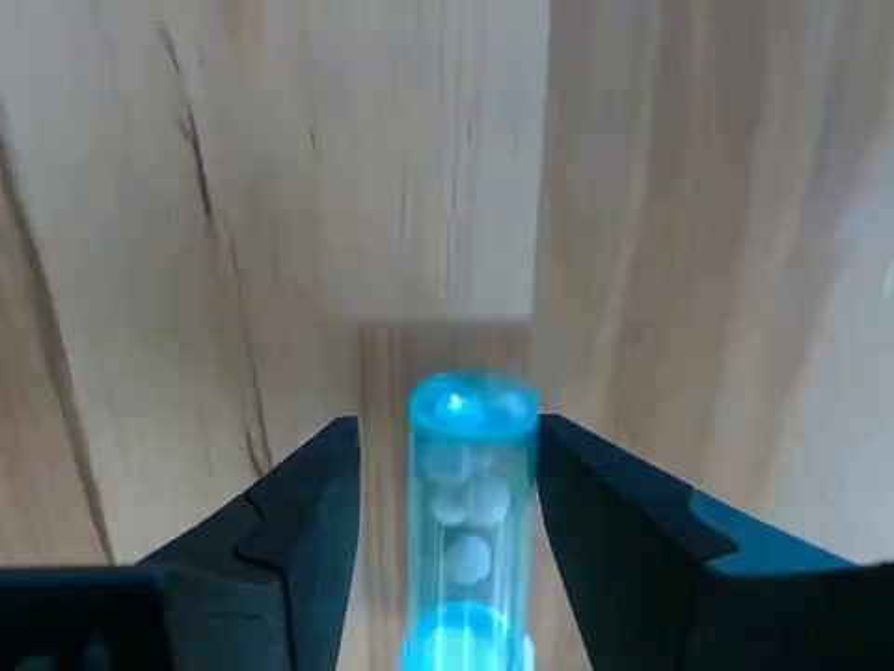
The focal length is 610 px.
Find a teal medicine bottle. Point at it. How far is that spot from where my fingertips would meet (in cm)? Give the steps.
Where the fingertips would meet: at (457, 439), depth ≈ 10.9 cm
Teal medicine bottle: at (472, 515), depth ≈ 11.3 cm
Forward = object depth - fingertip depth = 11.3 - 10.9 = 0.4 cm
Right of the fingertips ≈ 0.3 cm
Down from the fingertips ≈ 1.5 cm
Straight-line distance = √(forward² + right² + down²) = √(0.4² + 0.3² + 1.5²) = 1.6 cm
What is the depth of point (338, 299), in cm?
11.0
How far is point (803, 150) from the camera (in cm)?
9.9
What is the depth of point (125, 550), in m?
0.132
